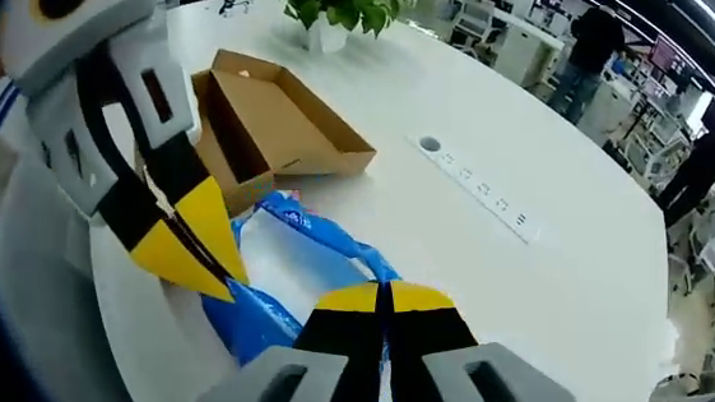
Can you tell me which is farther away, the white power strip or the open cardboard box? the white power strip
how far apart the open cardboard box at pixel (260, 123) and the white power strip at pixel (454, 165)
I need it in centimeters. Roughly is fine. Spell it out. thirty-two centimetres
